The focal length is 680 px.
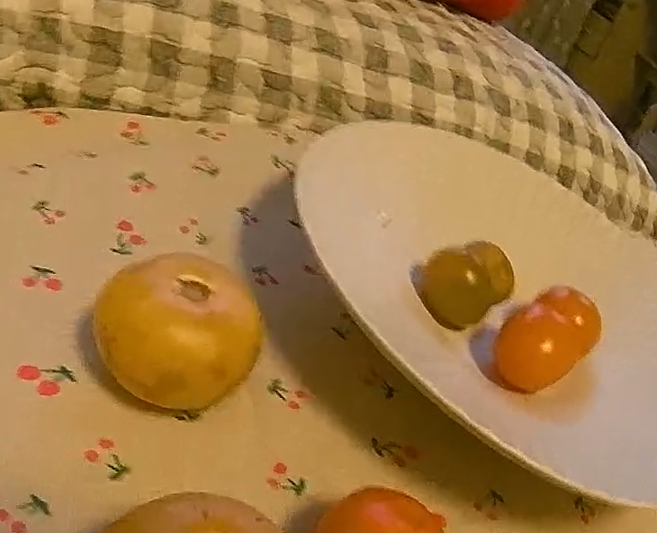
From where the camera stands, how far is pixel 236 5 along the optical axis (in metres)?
0.35

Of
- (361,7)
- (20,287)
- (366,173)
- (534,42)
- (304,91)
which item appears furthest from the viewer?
(534,42)

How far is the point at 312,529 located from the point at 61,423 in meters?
0.08

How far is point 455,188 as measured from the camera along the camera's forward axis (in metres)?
0.33

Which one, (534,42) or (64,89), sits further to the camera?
(534,42)

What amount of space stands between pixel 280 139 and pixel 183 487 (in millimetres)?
211

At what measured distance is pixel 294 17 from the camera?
36.4 cm

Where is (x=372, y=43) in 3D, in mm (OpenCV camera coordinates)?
(30, -132, 387)

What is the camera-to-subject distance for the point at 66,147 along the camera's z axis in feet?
0.94

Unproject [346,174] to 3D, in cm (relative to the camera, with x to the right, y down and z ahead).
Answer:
(0.8, -3.9, 28.4)

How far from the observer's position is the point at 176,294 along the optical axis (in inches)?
7.61

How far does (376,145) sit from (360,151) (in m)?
0.01

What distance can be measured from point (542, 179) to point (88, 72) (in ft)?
0.77

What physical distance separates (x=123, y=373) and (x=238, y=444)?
42 mm

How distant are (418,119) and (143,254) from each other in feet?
0.68

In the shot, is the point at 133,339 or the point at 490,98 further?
the point at 490,98

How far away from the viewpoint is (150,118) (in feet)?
1.08

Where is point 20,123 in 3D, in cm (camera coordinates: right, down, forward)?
(-13.7, -7.2, 28.8)

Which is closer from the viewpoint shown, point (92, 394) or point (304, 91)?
point (92, 394)

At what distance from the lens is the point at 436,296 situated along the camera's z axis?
0.27 meters

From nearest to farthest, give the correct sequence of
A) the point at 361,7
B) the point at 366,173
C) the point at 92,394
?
the point at 92,394 → the point at 366,173 → the point at 361,7

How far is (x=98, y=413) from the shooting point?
19.1cm

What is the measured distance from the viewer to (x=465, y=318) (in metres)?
0.27
